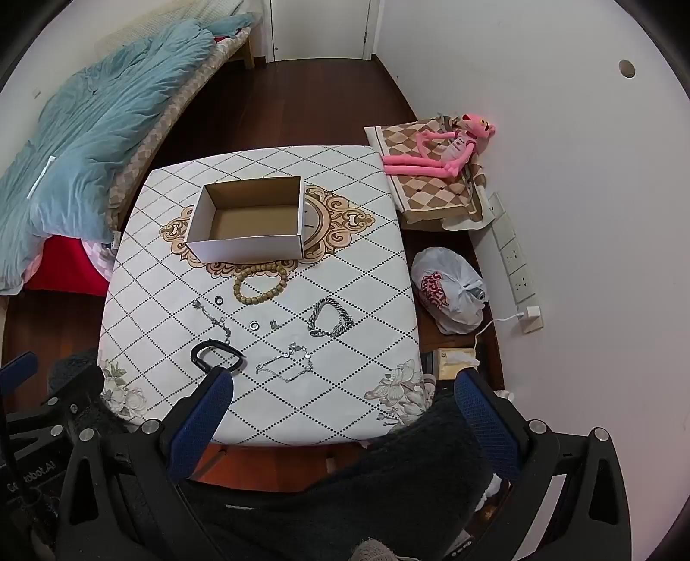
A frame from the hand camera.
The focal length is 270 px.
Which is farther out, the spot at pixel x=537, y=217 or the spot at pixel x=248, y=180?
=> The spot at pixel x=537, y=217.
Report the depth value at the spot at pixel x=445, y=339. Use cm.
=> 82.6 centimetres.
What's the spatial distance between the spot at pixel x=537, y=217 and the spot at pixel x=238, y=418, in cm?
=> 79.1 centimetres.
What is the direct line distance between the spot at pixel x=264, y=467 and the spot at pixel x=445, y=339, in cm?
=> 71.1 centimetres.
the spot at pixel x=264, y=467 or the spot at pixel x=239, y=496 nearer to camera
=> The spot at pixel x=239, y=496.
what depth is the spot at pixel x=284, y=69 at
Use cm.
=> 156.6 centimetres.
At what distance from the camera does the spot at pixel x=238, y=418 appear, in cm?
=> 32.4 centimetres.
